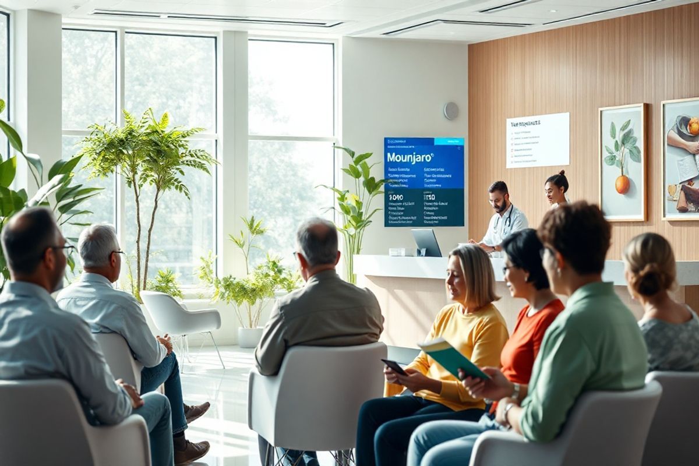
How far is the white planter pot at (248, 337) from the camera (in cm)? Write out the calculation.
Opposite edges: (237, 335), (261, 335)
Actual size ≈ 28.9 cm
Size in pixels = 261 - 237 = 24 px
Focal length ≈ 810 px
Depth = focal length * actual size / size in pixels = 810 * 28.9 / 24 = 975.4 cm
